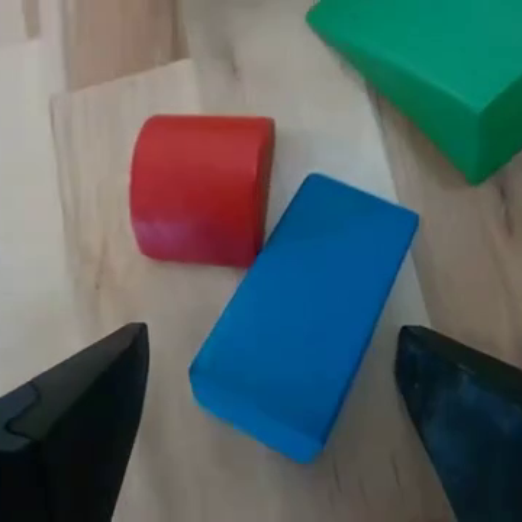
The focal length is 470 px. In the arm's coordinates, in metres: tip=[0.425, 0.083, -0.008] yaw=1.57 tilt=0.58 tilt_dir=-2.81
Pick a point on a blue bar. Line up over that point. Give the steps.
Blue bar: at (306, 332)
Where the gripper would land: (279, 347)
Offset right in the picture ≈ 0.007 m
Offset up in the picture ≈ 0.003 m
Picture right, in the arm's axes = (cos(yaw), sin(yaw)) = (cos(1.57), sin(1.57)) = (0.001, 1.000)
Picture up, in the arm's axes = (-sin(yaw), cos(yaw)) = (-1.000, 0.001)
Move = offset right × picture right + offset up × picture up = 0.007 × (0.001, 1.000) + 0.003 × (-1.000, 0.001) = (-0.003, 0.007) m
Target = tip + move = (0.425, 0.083) + (-0.003, 0.007) = (0.422, 0.090) m
Distance to move = √((-0.003)² + 0.007²) = 0.008 m
Lined up before the move (within 0.02 m)? 0.008 < 0.02, so yes
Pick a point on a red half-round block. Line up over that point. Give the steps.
Red half-round block: at (200, 190)
Where the gripper would land: (279, 347)
Offset right in the picture ≈ -0.015 m
Offset up in the picture ≈ 0.034 m
Picture right, in the arm's axes = (cos(yaw), sin(yaw)) = (cos(1.57), sin(1.57)) = (0.001, 1.000)
Picture up, in the arm's axes = (-sin(yaw), cos(yaw)) = (-1.000, 0.001)
Move = offset right × picture right + offset up × picture up = -0.015 × (0.001, 1.000) + 0.034 × (-1.000, 0.001) = (-0.034, -0.015) m
Target = tip + move = (0.425, 0.083) + (-0.034, -0.015) = (0.391, 0.068) m
Distance to move = √((-0.034)² + (-0.015)²) = 0.037 m
Lined up before the move (within 0.02 m)? 0.037 ≥ 0.02, so no
